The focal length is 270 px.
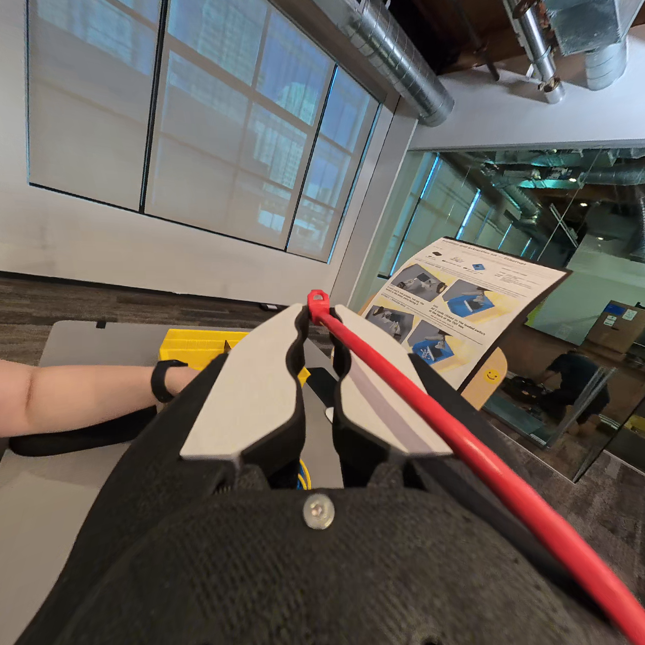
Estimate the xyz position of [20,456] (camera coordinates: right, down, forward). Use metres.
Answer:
(-0.430, 0.190, 0.385)

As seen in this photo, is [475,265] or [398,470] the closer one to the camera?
[398,470]

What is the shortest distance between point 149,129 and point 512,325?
120.03 inches

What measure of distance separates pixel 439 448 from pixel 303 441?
0.036m

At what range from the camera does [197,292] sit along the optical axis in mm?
3033

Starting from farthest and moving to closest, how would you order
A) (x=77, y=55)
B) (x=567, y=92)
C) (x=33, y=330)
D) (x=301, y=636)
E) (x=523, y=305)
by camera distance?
(x=567, y=92) > (x=77, y=55) > (x=33, y=330) > (x=523, y=305) > (x=301, y=636)

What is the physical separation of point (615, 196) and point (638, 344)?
231.1cm

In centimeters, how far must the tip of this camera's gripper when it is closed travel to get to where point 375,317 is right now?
52.8

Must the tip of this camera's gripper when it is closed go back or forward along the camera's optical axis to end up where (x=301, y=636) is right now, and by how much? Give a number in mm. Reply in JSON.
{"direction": "back", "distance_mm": 108}

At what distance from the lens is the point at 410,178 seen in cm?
355.7

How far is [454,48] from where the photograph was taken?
2.952 m

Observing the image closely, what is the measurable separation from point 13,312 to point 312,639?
107.75 inches

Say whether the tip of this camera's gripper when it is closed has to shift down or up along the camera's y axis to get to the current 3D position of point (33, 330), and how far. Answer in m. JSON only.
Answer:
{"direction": "down", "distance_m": 0.055}

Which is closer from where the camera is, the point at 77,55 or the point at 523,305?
the point at 523,305

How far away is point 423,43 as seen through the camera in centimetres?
285.9

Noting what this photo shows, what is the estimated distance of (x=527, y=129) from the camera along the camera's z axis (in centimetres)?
239.6

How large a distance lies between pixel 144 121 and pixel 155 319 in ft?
5.418

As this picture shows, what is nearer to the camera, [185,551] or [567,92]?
[185,551]

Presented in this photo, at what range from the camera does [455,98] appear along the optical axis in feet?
9.593

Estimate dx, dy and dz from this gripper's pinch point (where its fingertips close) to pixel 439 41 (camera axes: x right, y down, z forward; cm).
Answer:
(126.5, -302.3, 277.6)

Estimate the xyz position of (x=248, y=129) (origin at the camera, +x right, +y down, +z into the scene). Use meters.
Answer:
(-0.739, -1.925, 2.699)

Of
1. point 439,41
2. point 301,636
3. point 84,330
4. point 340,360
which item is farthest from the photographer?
point 439,41

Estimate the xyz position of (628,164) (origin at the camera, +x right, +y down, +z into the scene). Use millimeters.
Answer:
(3409, -1763, 3013)

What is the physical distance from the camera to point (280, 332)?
106 millimetres

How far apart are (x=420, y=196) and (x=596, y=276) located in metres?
3.420

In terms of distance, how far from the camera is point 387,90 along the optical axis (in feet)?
10.547

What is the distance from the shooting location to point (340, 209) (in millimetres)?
3673
